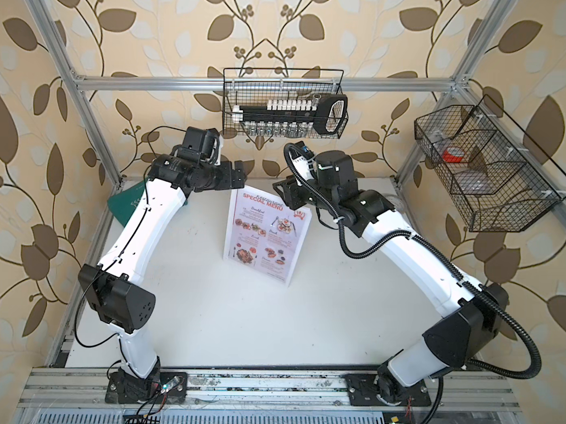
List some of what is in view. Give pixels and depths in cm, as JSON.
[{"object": "aluminium frame crossbar", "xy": [77, 83], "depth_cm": 93.0}, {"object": "clear plastic container", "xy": [469, 183], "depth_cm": 73.9}, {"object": "black socket holder set", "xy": [325, 114], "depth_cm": 85.8}, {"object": "red lidded container", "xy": [452, 155], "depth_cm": 82.2}]
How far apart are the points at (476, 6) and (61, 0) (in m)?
1.097
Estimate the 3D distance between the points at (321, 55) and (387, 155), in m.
0.514
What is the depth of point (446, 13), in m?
0.799
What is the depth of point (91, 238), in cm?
110.9
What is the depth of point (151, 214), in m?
0.501
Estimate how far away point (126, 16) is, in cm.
81.1
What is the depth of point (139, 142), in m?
1.134
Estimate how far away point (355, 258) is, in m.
0.515
